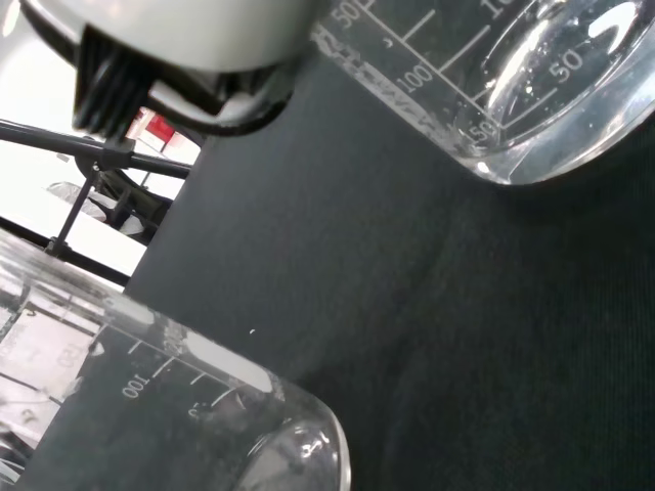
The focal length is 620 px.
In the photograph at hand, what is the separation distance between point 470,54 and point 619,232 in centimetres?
4.0

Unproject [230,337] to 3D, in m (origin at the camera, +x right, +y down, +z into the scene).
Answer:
(-0.040, 0.036, 0.251)

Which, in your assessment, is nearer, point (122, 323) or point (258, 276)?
point (122, 323)

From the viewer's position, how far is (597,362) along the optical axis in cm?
9.5

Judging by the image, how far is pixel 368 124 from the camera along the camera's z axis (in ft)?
0.837

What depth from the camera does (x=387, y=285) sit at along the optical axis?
16.5 cm

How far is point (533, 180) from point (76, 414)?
0.096 metres

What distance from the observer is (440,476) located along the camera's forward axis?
109mm

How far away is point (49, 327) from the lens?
0.109 meters

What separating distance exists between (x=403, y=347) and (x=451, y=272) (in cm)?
2.0

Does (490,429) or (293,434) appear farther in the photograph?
(293,434)

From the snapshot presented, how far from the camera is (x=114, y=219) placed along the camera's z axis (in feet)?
8.904

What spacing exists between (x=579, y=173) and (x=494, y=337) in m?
0.037

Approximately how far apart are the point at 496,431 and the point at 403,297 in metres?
0.054

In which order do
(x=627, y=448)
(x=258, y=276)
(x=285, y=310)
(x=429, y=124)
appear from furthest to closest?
(x=258, y=276) → (x=285, y=310) → (x=429, y=124) → (x=627, y=448)

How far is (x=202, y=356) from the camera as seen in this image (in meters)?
0.124

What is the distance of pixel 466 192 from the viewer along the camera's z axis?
0.516 feet

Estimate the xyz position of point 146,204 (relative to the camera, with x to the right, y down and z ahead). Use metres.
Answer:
(-0.800, -0.186, 2.735)

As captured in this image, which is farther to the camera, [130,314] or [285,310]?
[285,310]

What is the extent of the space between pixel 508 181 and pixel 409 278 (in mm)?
38

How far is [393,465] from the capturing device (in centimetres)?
12.1

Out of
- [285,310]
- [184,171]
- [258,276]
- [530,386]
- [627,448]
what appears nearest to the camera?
[627,448]

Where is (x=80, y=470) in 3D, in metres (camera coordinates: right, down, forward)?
(-0.043, 0.038, 0.107)
